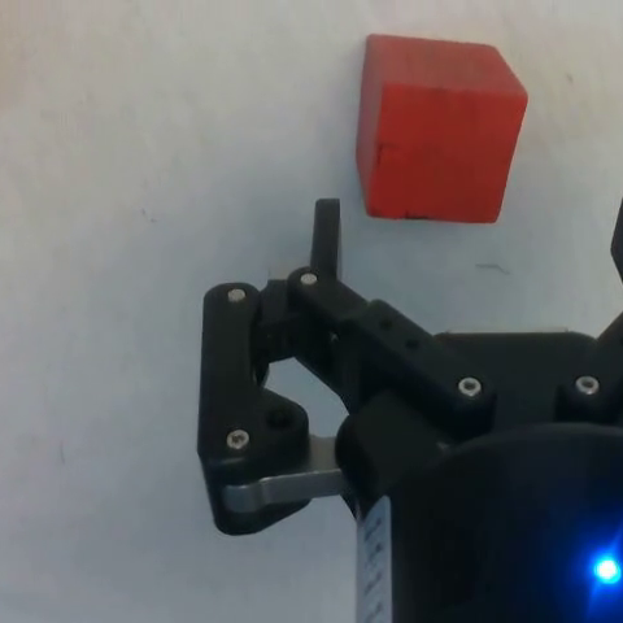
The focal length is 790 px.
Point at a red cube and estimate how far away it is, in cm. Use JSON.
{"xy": [443, 103], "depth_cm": 25.5}
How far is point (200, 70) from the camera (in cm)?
29.0
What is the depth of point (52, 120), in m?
0.294
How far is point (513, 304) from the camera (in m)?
0.377
